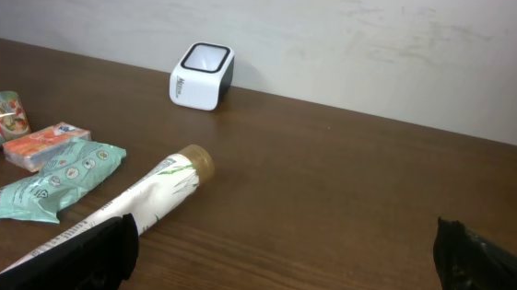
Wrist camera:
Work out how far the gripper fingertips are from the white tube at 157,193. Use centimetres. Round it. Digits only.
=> 23
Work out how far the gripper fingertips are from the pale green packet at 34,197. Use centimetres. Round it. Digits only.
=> 24
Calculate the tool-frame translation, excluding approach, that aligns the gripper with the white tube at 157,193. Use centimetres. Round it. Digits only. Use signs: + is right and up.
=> (-12, -11)
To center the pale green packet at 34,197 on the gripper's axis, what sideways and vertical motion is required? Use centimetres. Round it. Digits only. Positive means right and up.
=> (-20, -8)
